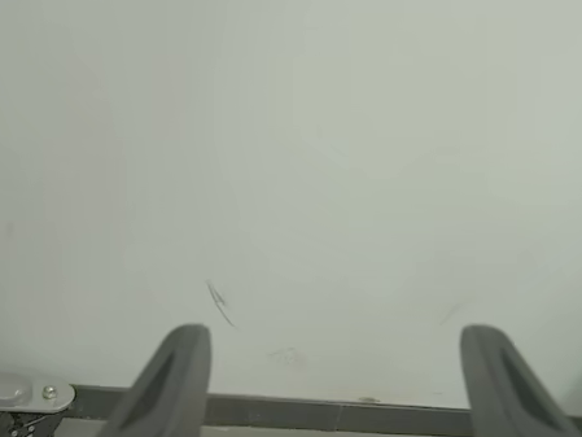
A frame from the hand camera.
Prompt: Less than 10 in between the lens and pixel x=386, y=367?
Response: nope

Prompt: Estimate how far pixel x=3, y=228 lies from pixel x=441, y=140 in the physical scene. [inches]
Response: 15.8 in

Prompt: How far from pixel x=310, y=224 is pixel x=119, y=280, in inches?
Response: 7.5 in

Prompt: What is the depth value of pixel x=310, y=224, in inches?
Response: 24.0 in

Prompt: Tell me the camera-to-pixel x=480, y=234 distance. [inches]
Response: 24.4 in

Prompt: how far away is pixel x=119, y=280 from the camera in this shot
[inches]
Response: 24.8 in

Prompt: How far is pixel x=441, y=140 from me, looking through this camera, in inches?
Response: 22.5 in

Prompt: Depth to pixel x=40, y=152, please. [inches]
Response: 22.4 in

